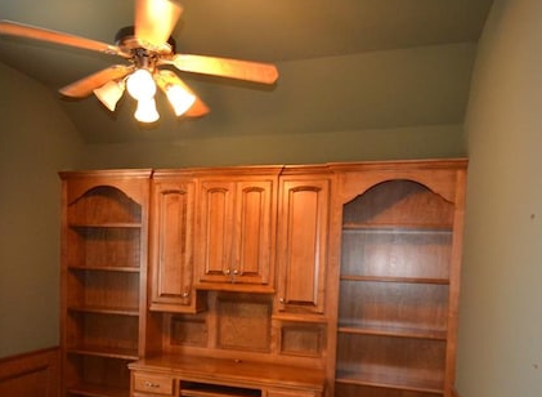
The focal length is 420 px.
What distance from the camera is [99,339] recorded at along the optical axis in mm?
3694

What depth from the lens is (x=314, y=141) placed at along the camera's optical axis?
11.4 feet

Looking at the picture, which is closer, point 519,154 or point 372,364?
point 519,154

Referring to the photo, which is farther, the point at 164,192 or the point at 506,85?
the point at 164,192

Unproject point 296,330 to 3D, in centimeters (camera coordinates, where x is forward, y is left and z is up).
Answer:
(333, -20, -107)

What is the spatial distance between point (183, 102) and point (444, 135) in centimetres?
207

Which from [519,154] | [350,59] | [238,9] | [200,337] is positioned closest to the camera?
[519,154]

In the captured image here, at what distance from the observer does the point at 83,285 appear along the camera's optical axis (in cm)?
370

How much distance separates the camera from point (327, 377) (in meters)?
3.02

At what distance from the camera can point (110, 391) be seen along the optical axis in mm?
3442

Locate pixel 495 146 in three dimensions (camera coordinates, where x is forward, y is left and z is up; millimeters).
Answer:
(2196, -1097, 250)

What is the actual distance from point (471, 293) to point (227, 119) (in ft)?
7.12

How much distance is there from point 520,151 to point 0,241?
3.27m

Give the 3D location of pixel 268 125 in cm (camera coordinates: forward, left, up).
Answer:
(348, 3, 59)

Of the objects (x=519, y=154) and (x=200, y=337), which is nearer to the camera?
(x=519, y=154)

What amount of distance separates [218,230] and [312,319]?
982 millimetres

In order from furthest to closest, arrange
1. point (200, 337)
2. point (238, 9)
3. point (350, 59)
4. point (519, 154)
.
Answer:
1. point (200, 337)
2. point (350, 59)
3. point (238, 9)
4. point (519, 154)

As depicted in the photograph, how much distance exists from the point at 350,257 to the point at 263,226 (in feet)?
2.43

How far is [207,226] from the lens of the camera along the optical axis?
10.7 ft

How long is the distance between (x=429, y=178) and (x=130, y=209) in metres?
2.49

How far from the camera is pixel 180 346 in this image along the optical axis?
354cm

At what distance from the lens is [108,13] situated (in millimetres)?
2410

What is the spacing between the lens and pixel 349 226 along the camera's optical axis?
3.11 metres
